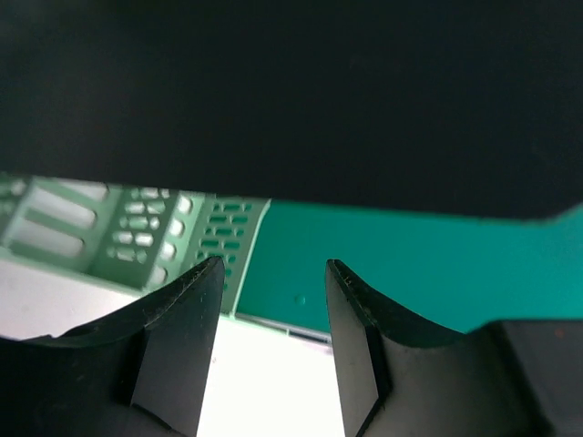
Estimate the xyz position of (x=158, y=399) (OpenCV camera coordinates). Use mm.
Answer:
(-28, 38, 78)

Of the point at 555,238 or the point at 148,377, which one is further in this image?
the point at 555,238

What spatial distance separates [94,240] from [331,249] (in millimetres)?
190

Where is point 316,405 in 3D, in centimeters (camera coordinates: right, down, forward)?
(4.4, 27.9, 54.3)

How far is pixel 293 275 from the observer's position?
308 millimetres

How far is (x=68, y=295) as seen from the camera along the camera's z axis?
0.27m

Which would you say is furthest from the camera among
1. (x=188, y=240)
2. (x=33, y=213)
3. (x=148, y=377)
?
(x=188, y=240)

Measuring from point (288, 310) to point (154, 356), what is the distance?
0.23 m

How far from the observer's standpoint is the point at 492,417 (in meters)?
0.04

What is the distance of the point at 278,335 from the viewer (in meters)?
0.47

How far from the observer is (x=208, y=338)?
125 mm

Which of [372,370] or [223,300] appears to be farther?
[223,300]

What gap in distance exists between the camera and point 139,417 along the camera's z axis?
2.79 inches

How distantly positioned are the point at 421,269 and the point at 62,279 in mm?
271

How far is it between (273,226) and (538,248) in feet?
0.68

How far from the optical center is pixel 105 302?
11.34 inches

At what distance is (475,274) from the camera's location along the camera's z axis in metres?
0.26

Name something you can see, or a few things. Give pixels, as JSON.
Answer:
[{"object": "flat black panel", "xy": [291, 91]}]
